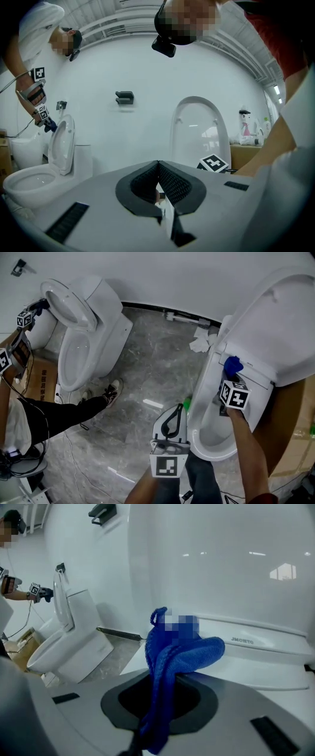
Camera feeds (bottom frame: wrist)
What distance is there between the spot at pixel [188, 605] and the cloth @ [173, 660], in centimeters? 11.1 centimeters.
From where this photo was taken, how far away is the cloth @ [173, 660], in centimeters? 8.8 centimeters.
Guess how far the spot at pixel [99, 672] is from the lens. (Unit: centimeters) 67.1 centimeters.
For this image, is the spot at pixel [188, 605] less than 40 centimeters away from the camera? Yes.
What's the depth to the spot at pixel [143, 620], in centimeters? 17.7 centimeters.
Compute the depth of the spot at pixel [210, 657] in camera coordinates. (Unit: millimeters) 87 millimeters.
